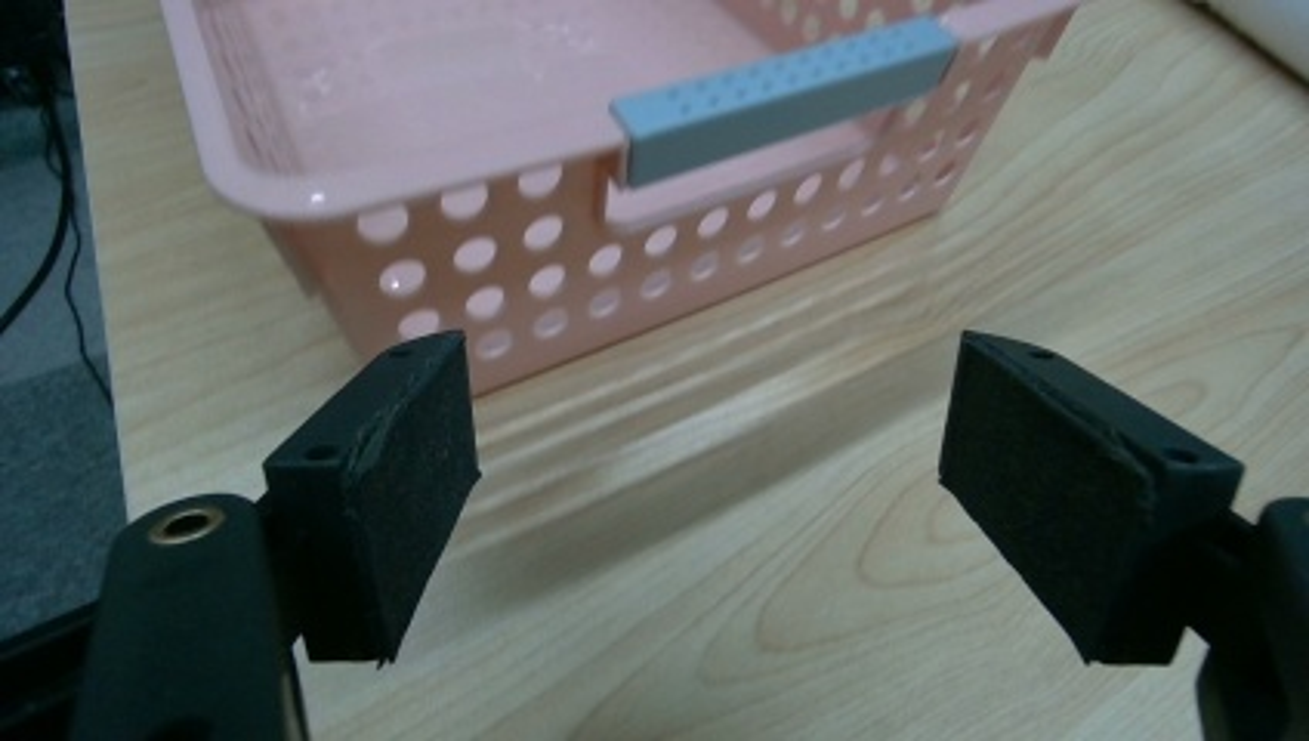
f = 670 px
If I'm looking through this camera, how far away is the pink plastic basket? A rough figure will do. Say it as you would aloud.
one hundred thirty-one millimetres
